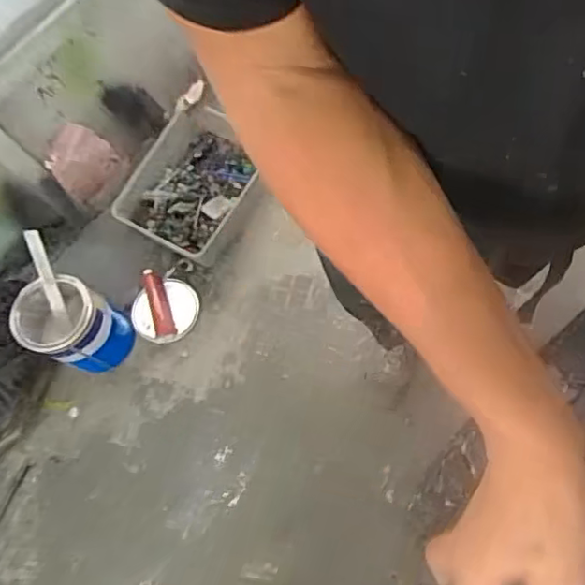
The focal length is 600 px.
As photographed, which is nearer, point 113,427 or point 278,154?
point 278,154

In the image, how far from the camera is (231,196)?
1627 mm

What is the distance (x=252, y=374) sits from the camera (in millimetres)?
1520

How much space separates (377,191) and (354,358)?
1.185 m

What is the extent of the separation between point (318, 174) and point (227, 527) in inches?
48.32

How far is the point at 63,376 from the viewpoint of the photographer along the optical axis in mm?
1593

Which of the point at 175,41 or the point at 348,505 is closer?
the point at 348,505

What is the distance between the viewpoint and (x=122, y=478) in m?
1.476

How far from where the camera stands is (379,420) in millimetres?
1405

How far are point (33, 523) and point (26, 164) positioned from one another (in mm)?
826

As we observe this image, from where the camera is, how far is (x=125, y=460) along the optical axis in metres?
1.455

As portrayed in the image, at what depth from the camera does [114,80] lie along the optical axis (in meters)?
1.681

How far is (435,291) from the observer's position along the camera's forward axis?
0.301m

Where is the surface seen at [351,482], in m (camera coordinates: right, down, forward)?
(0.137, 0.433, 1.345)

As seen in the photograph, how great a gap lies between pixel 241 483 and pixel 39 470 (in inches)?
18.49

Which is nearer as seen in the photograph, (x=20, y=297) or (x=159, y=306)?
(x=20, y=297)

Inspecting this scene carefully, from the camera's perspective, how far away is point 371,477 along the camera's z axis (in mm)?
1345

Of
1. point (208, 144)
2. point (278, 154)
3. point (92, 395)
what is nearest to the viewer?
point (278, 154)

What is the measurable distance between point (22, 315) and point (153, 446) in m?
0.405

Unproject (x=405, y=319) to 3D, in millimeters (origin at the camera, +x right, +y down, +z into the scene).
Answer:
(59, 14, 307)

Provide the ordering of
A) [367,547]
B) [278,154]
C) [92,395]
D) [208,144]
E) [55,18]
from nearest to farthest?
[278,154] < [367,547] < [55,18] < [92,395] < [208,144]

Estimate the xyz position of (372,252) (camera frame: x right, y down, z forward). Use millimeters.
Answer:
(43, -20, 312)

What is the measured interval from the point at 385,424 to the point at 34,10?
3.783 feet
